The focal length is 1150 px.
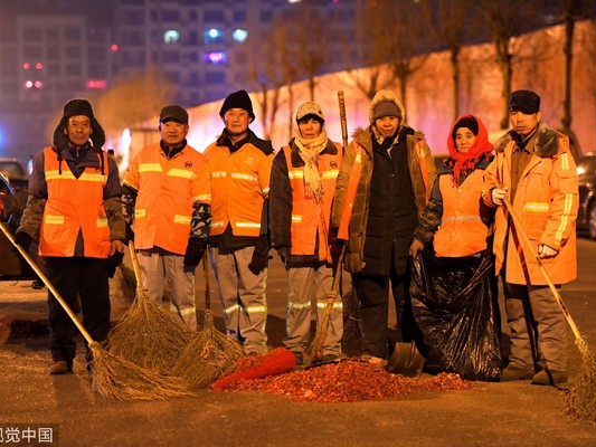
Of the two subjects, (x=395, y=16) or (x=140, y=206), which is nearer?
(x=140, y=206)

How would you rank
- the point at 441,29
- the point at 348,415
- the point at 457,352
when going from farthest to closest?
1. the point at 441,29
2. the point at 457,352
3. the point at 348,415

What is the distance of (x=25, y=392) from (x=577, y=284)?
8.75 m

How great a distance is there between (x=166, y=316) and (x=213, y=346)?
1.66ft

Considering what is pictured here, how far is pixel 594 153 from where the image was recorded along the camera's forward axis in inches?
938

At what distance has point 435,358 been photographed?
8820 millimetres

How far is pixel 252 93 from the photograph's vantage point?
77.0 metres

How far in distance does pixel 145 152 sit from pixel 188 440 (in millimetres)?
3364

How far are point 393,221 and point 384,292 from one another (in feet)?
1.89

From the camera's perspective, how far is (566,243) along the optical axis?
8249mm

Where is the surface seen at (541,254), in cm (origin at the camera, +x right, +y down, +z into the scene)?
(172, 22, 812)

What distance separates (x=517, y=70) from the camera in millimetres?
39309

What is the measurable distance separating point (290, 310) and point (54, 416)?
2.57 metres

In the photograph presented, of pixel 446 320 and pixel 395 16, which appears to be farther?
pixel 395 16

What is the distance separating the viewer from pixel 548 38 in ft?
124

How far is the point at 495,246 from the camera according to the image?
8.52 meters

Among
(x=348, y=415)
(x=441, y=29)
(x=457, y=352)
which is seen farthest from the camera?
(x=441, y=29)

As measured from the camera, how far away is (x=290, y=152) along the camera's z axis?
9039 millimetres

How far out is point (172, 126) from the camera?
360 inches

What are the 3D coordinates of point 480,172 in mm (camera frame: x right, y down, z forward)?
(1376, -384, 8663)

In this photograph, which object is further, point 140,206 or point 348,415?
point 140,206

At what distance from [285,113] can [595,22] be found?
36.1 metres

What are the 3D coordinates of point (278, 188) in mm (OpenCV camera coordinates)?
(-149, -276, 8984)
